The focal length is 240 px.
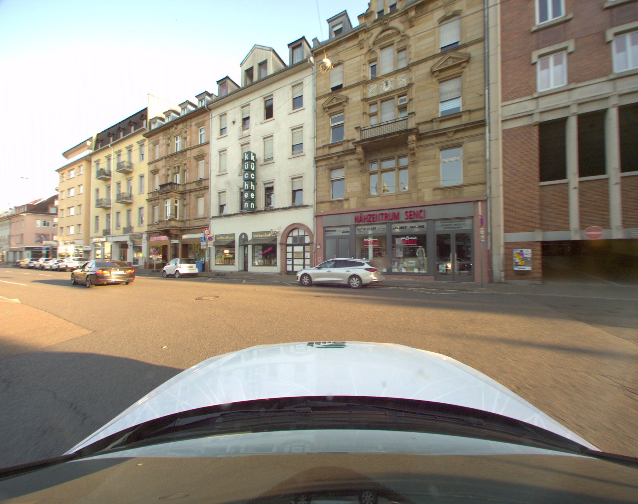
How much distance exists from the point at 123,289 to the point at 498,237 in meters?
18.9

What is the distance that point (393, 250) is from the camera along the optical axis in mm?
18001

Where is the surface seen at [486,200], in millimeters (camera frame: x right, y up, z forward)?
(8692, 2638, 12747)

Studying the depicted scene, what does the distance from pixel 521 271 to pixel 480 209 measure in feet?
12.0

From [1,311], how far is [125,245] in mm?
27701

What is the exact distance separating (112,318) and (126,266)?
27.0 feet

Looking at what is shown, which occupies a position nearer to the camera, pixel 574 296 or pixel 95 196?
pixel 574 296

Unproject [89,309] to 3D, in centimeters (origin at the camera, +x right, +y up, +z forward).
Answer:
(-705, -176, 720)

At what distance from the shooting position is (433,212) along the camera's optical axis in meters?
13.9

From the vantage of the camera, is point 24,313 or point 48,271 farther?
point 48,271

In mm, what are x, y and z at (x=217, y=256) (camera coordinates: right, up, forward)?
(-10096, -519, 22745)

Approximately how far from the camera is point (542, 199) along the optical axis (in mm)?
11840

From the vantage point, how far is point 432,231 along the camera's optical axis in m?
14.0

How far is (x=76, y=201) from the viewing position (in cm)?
3851

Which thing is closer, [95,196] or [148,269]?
[148,269]

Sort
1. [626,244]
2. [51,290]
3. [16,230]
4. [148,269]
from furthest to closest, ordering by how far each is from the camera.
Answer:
[16,230], [148,269], [626,244], [51,290]

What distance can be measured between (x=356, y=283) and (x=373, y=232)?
539cm

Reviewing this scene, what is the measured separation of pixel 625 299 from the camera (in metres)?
8.24

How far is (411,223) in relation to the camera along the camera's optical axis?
1458 cm

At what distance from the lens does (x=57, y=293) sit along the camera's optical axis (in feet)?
35.0

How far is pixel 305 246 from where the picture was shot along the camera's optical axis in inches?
717

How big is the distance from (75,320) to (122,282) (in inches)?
285

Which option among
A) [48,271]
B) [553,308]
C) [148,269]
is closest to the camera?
[553,308]
